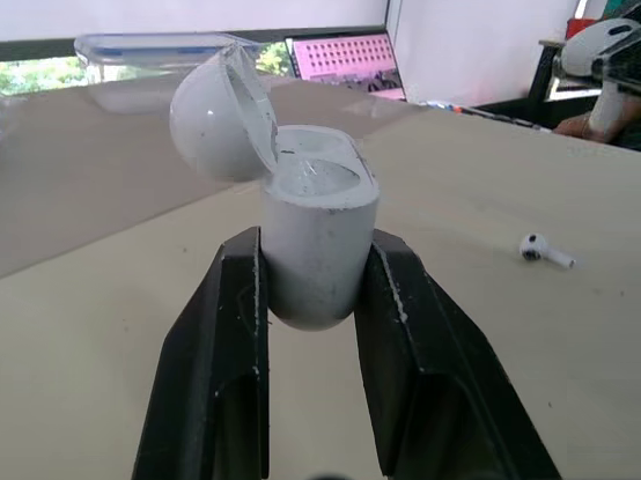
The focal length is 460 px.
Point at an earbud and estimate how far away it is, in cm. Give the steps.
Pixel: (533, 246)
Opposite edges: (521, 245), (565, 253)
Apparent span = sqrt((565 - 521)^2 + (253 - 245)^2) = 45 px
Physical span: about 2.7 cm
Depth = focal length * physical span / apparent span = 460 * 2.7 / 45 = 27.6 cm
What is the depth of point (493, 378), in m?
0.061
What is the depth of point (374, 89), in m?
1.103
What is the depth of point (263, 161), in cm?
7.0
